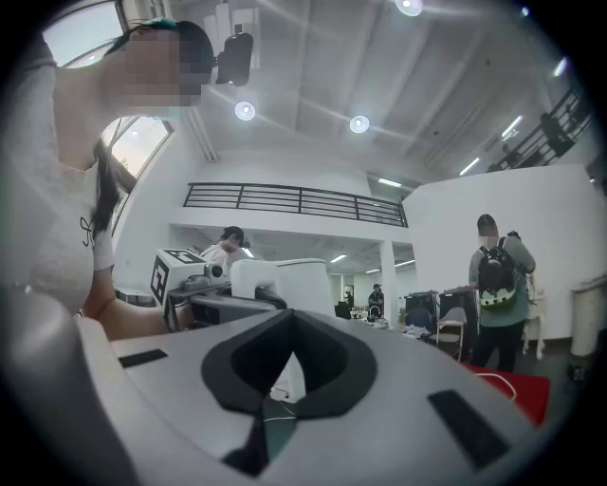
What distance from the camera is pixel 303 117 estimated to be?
3.046 meters

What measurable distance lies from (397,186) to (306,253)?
12.251 feet

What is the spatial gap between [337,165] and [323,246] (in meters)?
2.379

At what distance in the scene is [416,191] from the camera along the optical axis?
9.552 ft

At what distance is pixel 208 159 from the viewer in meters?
3.487

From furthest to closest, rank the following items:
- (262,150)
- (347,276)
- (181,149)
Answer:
(347,276), (262,150), (181,149)

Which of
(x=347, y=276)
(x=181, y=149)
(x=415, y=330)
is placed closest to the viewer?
(x=415, y=330)

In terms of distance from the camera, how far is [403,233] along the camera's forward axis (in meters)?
3.105

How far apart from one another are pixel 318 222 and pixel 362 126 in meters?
2.692

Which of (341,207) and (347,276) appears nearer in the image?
(341,207)

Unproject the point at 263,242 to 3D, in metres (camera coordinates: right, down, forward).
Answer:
(-1.121, 0.029, 4.073)

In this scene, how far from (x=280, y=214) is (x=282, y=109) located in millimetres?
2745

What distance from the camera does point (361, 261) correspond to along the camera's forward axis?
4.929 meters

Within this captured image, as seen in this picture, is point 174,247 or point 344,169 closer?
point 174,247

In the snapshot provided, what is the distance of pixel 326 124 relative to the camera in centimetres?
318.8

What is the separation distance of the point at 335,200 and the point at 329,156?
1.619 m

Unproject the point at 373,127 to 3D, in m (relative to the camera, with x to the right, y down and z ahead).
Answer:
(1.946, -3.112, 3.079)

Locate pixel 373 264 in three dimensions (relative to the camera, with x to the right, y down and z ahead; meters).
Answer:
(2.642, 0.847, 4.973)

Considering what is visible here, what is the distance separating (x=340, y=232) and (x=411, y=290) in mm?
2869

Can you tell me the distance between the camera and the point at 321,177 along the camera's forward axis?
11.906 feet

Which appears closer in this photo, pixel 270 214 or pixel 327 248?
pixel 270 214

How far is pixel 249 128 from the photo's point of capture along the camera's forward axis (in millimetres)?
3216

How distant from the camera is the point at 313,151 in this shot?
12.738 ft
